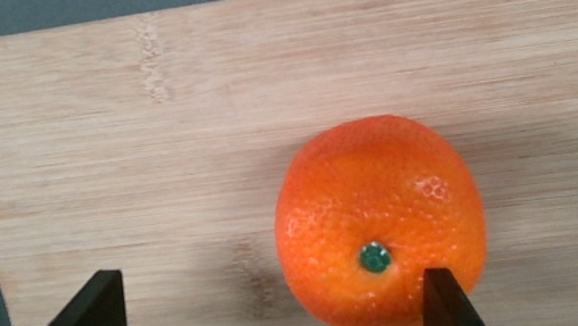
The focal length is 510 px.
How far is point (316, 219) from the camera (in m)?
0.148
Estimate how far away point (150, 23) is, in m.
0.197
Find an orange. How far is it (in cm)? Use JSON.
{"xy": [378, 200], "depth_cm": 14.6}
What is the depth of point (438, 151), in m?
0.159
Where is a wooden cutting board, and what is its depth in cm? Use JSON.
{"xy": [128, 142], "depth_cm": 20.6}
